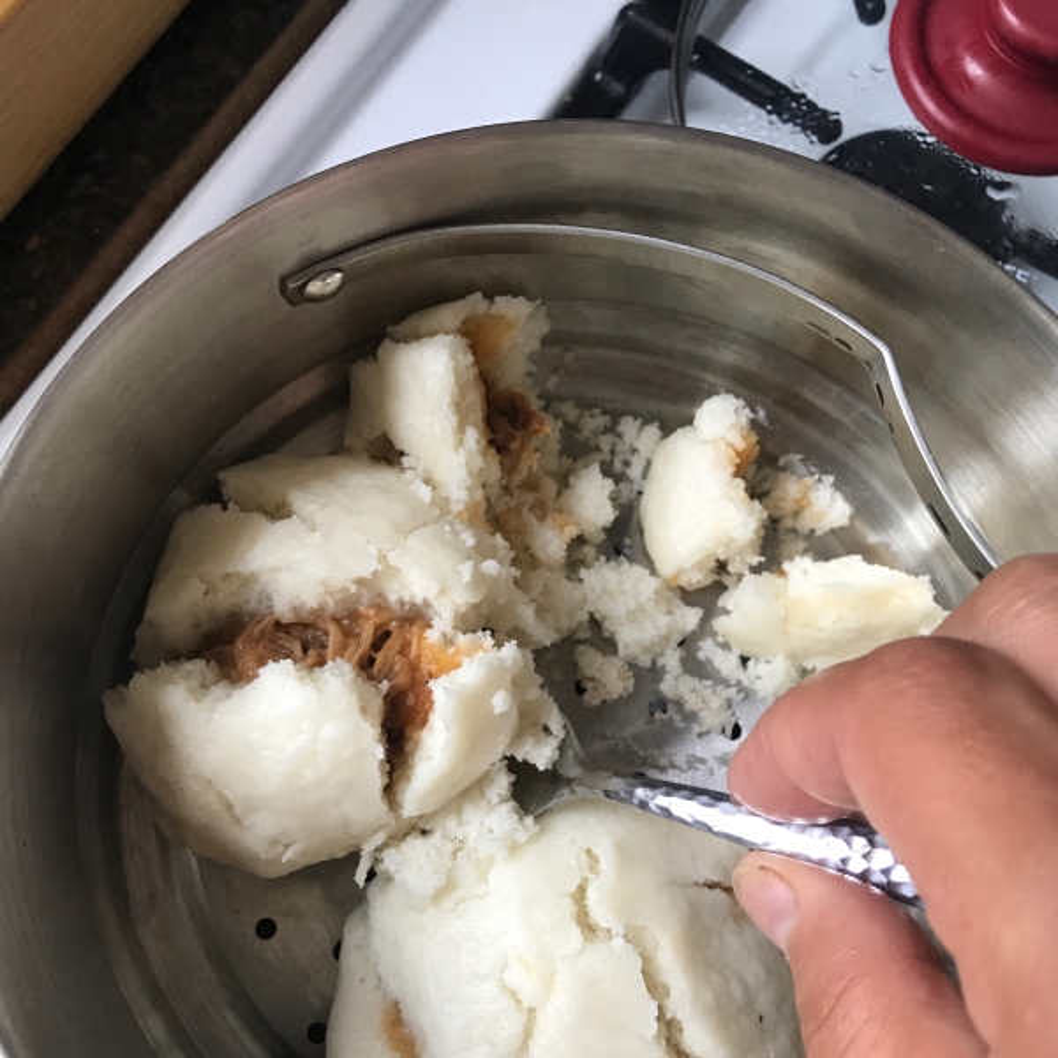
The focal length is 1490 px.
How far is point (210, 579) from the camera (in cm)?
27.3
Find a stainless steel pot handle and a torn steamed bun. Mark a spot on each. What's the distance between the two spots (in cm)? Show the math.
Stainless steel pot handle: at (778, 288), depth: about 28.7 cm
Torn steamed bun: at (328, 734), depth: about 25.6 cm
Difference across the image: about 11.6 cm
Depth difference = 28.7 - 25.6 = 3.1 cm
Straight-line distance = sqrt(difference across the image^2 + depth difference^2) = sqrt(11.6^2 + 3.1^2) = 12.0 cm
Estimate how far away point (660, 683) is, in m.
0.312
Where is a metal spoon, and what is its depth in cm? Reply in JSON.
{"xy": [722, 819], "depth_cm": 25.8}
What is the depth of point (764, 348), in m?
0.308
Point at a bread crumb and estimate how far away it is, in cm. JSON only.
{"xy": [637, 609], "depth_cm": 30.8}
